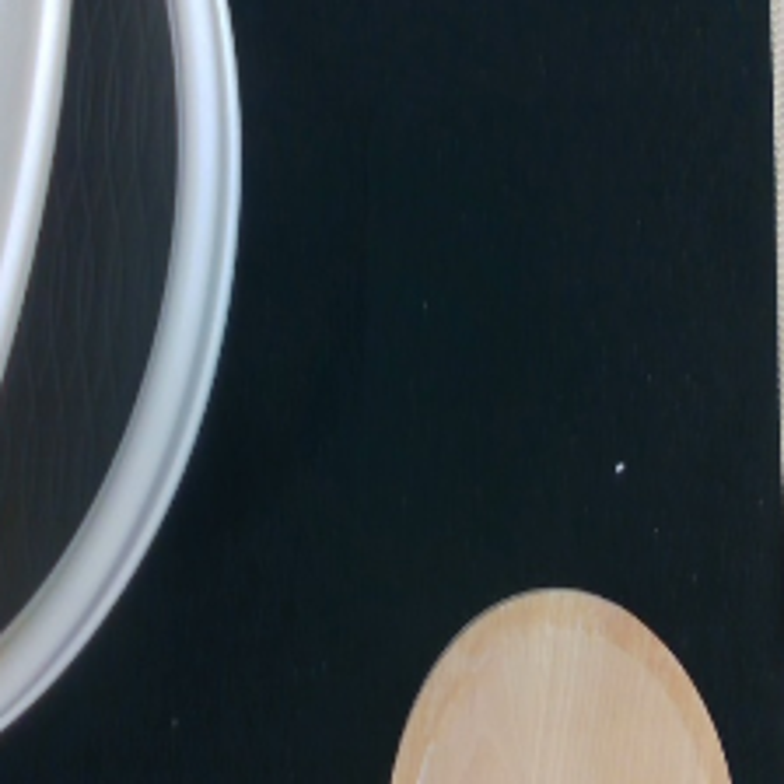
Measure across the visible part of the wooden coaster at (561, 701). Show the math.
Real span: about 9.8 cm
Edge pixels: (421, 686), (694, 686)
Span in pixels = 694 - 421 = 273 px
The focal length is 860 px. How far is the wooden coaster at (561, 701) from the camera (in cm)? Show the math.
Distance from the camera = focal length * real span / span in pixels = 860 * 9.8 / 273 = 30.9 cm
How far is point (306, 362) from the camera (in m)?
0.32
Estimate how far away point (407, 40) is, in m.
0.32
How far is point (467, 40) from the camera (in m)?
0.32
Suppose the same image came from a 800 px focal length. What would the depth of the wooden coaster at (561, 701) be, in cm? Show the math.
Distance from the camera = focal length * real span / span in pixels = 800 * 9.8 / 273 = 28.7 cm
